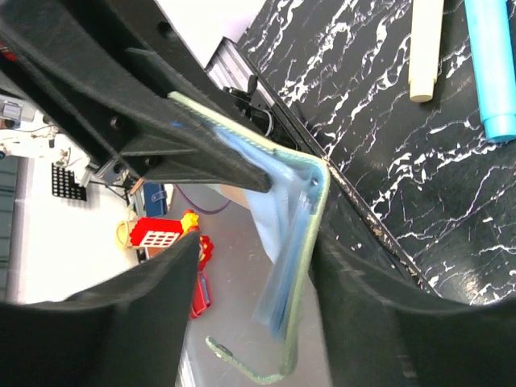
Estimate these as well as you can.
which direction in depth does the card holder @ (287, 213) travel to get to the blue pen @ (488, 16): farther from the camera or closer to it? farther
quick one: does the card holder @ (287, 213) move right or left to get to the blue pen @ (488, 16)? right
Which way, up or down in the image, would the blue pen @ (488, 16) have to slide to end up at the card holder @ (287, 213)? down
